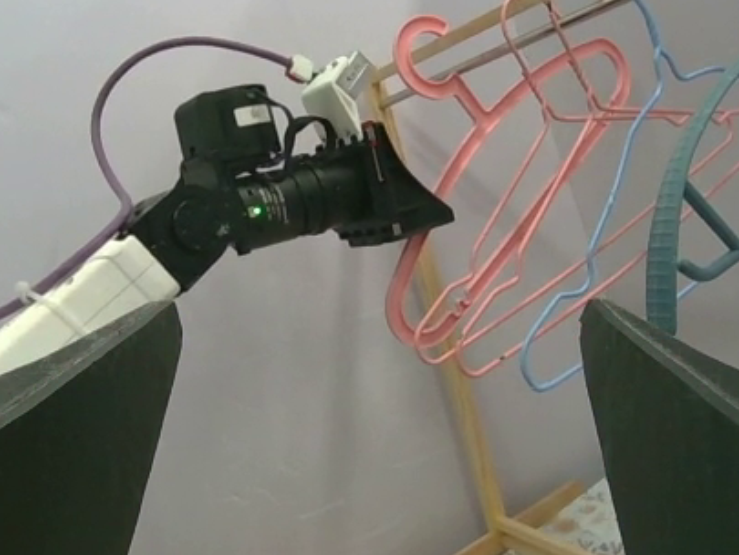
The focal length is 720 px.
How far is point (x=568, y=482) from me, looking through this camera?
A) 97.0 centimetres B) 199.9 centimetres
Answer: A
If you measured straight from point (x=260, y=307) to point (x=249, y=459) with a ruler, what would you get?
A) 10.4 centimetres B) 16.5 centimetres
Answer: B
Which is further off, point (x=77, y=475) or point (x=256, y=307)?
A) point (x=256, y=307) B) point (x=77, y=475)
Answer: A
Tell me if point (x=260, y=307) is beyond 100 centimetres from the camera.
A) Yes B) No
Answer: B
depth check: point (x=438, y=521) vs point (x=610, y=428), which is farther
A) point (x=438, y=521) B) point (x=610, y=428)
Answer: A
